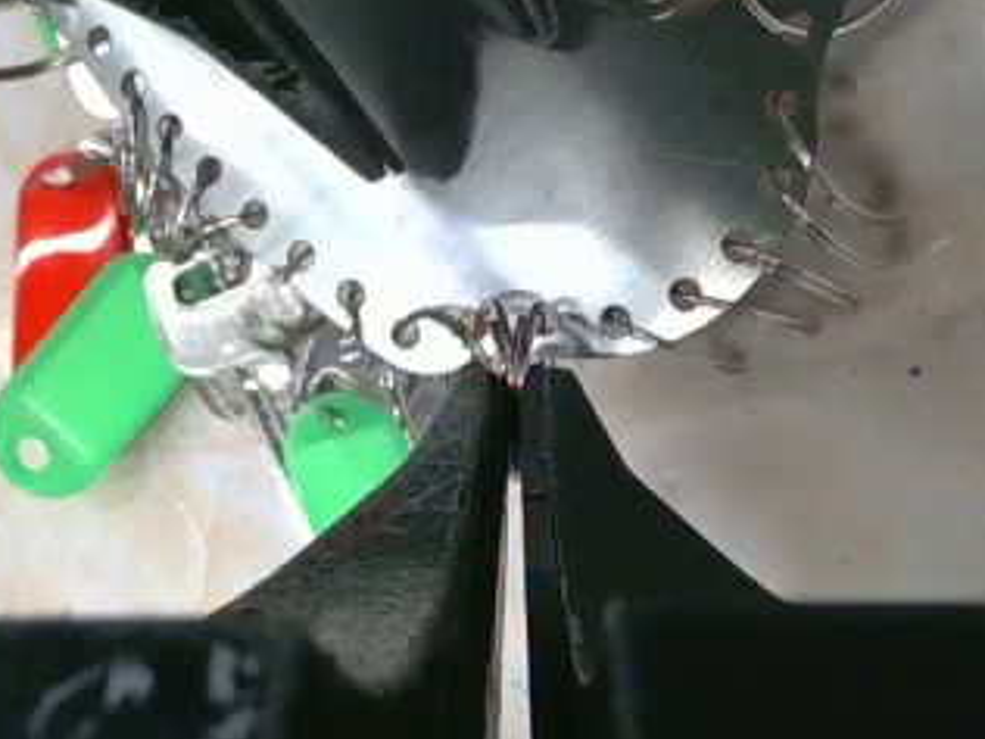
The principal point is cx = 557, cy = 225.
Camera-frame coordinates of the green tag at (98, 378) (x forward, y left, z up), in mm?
[198, 75, -25]
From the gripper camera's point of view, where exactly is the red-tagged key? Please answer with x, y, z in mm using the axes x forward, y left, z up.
[203, 81, 2]
